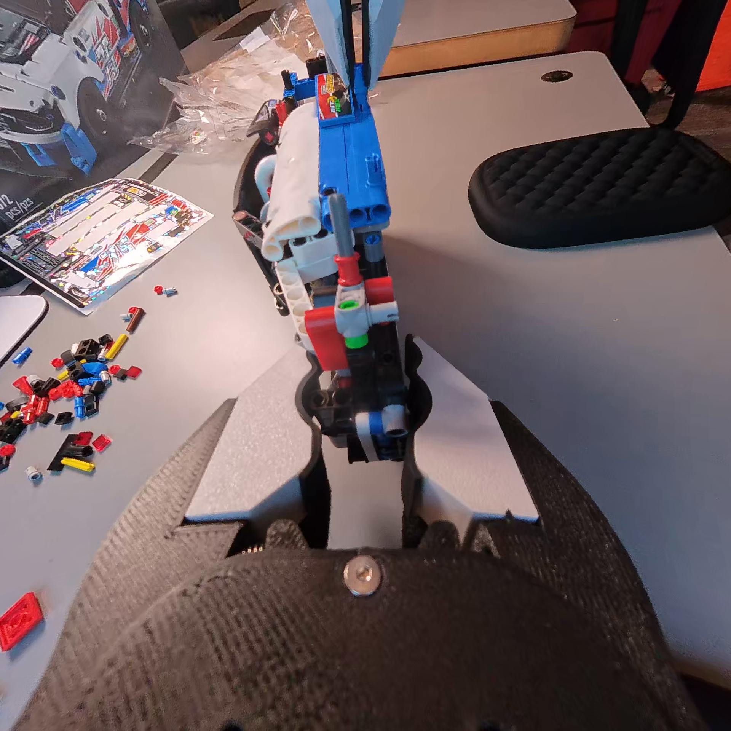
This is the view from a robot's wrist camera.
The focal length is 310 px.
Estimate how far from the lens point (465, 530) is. roughly 6.4 centimetres
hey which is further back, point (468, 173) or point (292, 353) point (468, 173)
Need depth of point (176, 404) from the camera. roughly 21.1 centimetres
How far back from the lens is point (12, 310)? roughly 29.7 centimetres
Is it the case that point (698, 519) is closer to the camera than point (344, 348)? nope
